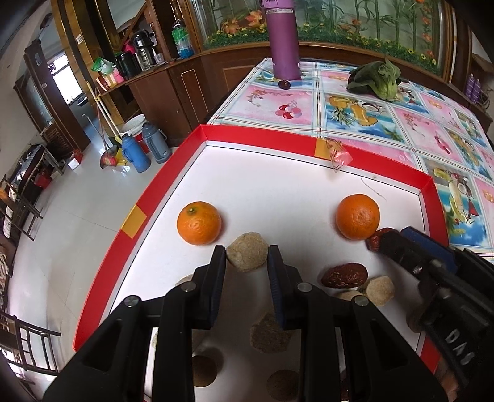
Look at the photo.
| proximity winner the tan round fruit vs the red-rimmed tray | The tan round fruit. |
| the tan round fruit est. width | 1.0 inches. |
